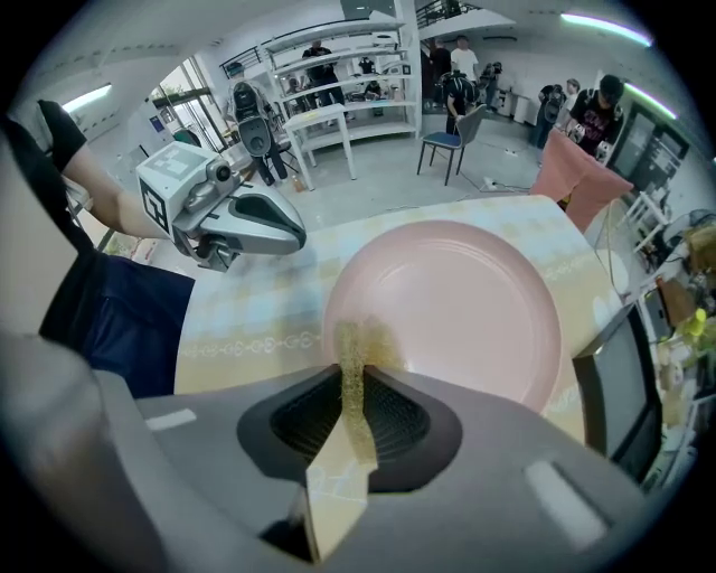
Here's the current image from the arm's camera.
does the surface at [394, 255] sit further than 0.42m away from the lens No
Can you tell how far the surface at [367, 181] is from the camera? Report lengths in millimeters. 1717mm
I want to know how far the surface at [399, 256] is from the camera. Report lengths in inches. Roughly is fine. 8in
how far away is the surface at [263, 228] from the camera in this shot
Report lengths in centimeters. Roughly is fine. 15cm
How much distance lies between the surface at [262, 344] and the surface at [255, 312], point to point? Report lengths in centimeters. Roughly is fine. 5cm
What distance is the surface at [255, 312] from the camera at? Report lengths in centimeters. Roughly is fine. 22cm
